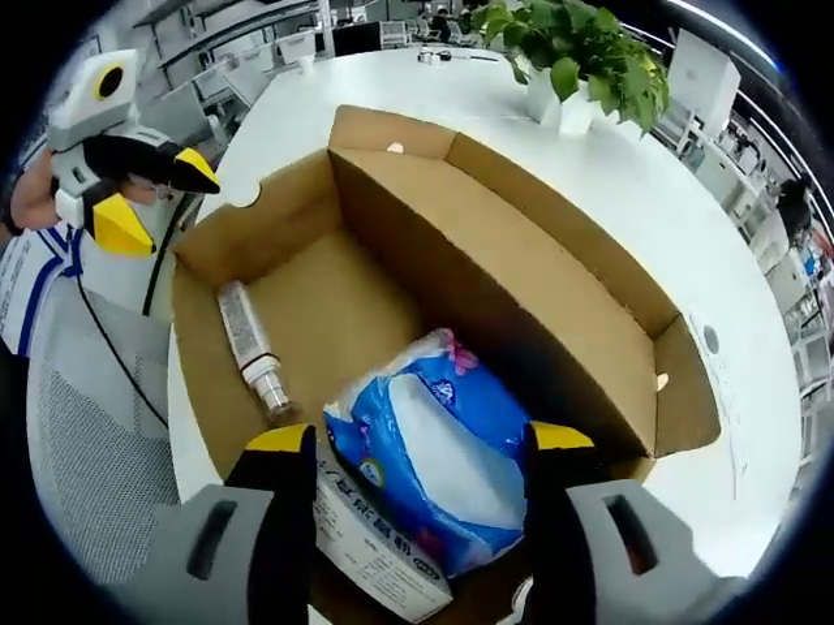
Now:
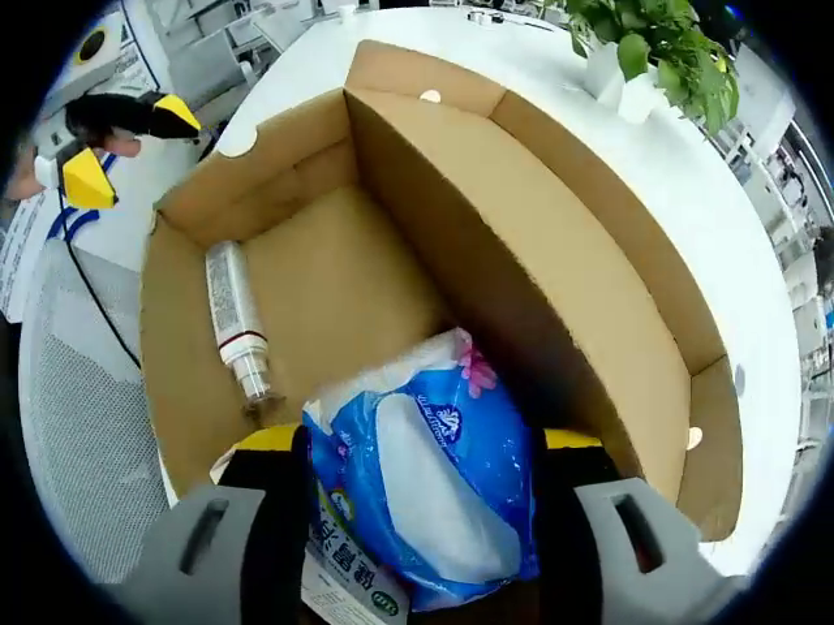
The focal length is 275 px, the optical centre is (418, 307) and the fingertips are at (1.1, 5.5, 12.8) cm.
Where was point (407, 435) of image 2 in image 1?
[415, 405]
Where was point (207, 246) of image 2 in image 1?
[219, 286]
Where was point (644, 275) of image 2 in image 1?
[590, 267]
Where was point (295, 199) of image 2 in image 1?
[290, 242]
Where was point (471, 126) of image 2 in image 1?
[431, 170]
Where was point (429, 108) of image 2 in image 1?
[397, 159]
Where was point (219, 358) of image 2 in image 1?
[242, 379]
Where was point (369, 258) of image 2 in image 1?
[360, 284]
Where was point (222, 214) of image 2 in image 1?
[230, 257]
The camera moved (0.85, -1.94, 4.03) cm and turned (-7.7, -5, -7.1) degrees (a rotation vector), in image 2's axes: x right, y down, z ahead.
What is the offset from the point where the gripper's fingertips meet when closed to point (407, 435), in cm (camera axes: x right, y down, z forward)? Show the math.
In image 1: (415, 405)
Lens distortion: too large to triangulate
Depth ≈ 9.2 cm
Right of the camera ≈ -0.4 cm
Down from the camera ≈ 4.7 cm
Offset = (right, down, depth) − fingertips = (-0.4, 4.7, 9.2) − (1.1, 5.5, 12.8) = (-1.5, -0.8, -3.6) cm
Would closing now pinch that exact spot? maybe
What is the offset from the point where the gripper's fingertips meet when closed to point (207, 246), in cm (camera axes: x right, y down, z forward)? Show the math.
In image 1: (219, 286)
Lens distortion: too large to triangulate
Depth ≈ 16.2 cm
Right of the camera ≈ -16.1 cm
Down from the camera ≈ -4.7 cm
Offset = (right, down, depth) − fingertips = (-16.1, -4.7, 16.2) − (1.1, 5.5, 12.8) = (-17.2, -10.2, 3.4) cm
Would closing now pinch that exact spot? no
